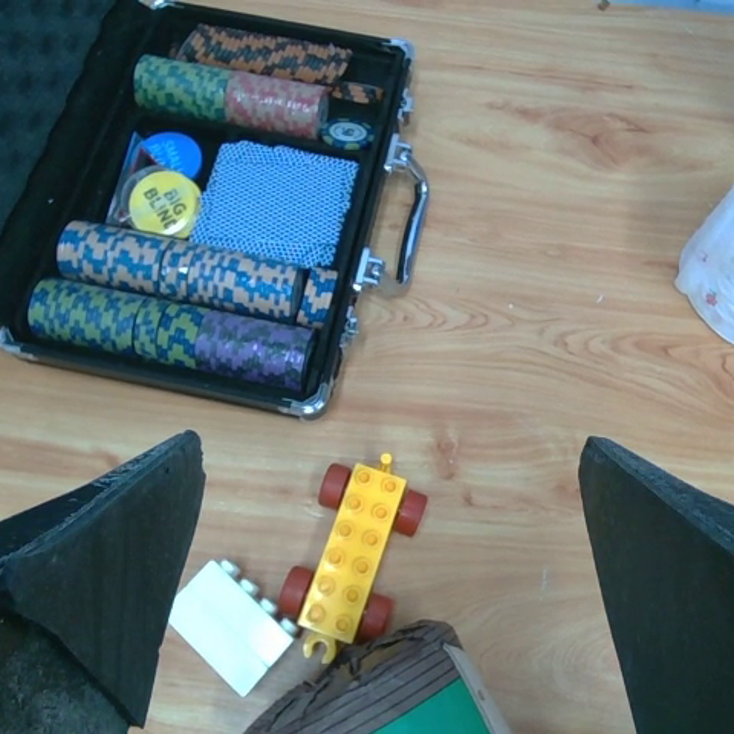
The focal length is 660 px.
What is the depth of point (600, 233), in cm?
48.7
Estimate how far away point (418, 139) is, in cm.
51.1
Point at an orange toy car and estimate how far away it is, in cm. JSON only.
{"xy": [357, 551], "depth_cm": 37.3}
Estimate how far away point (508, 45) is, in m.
0.550
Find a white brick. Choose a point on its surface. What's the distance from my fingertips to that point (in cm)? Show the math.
Where the fingertips would meet: at (391, 450), depth ≈ 14.9 cm
White brick: at (227, 627), depth ≈ 35.3 cm
Forward = object depth - fingertip depth = 35.3 - 14.9 = 20.4 cm
Right of the fingertips ≈ -9.0 cm
Down from the fingertips ≈ 11.9 cm
Straight-line distance = √(forward² + right² + down²) = √(20.4² + (-9.0)² + 11.9²) = 25.3 cm
